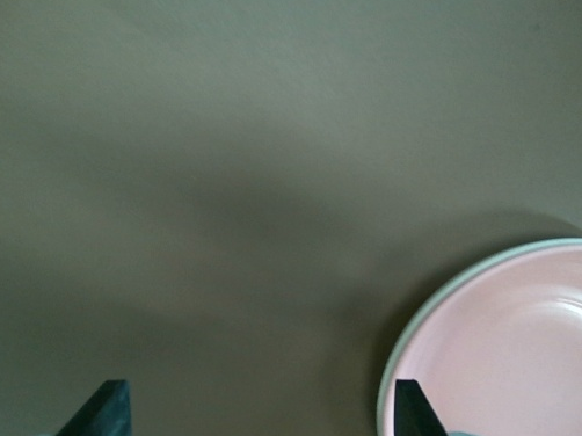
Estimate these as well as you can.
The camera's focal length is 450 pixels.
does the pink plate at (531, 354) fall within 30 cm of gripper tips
Yes.
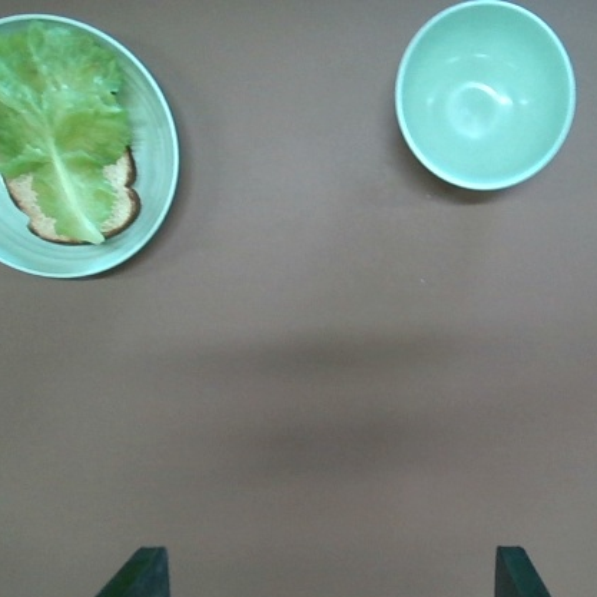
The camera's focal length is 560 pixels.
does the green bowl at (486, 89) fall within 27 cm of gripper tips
No.
